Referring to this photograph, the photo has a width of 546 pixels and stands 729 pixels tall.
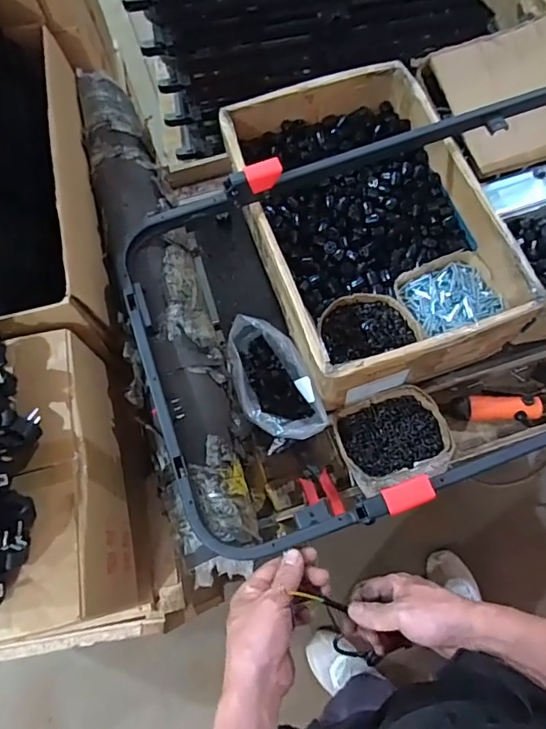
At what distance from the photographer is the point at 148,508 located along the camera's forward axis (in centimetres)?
80.5

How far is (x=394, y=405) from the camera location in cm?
83.2

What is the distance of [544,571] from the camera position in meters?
1.370

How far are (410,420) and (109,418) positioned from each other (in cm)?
46.1

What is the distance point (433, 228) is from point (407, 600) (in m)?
0.603

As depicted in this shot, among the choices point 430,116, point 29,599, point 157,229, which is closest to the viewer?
point 29,599

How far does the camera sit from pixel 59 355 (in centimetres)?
63.4

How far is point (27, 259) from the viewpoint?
688 millimetres

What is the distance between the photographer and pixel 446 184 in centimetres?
86.5

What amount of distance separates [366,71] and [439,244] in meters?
0.341

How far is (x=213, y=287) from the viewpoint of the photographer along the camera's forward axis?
0.971m

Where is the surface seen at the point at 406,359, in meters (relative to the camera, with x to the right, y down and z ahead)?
(0.190, -0.008, 0.719)

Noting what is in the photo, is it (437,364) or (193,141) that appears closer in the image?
(437,364)

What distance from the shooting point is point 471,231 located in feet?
2.759

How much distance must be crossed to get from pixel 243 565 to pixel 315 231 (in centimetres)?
55.1

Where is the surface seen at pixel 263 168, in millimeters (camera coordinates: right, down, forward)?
(-14, -282, 714)

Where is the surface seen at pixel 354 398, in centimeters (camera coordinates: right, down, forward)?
(12.8, 5.2, 79.3)

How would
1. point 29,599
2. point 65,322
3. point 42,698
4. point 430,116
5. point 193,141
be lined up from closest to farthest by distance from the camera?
point 29,599, point 65,322, point 430,116, point 42,698, point 193,141

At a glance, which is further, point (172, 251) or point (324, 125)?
point (324, 125)

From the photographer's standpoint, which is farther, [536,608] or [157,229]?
[536,608]

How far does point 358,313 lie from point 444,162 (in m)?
0.302

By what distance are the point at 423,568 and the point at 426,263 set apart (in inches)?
34.04

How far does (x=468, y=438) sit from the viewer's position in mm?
856
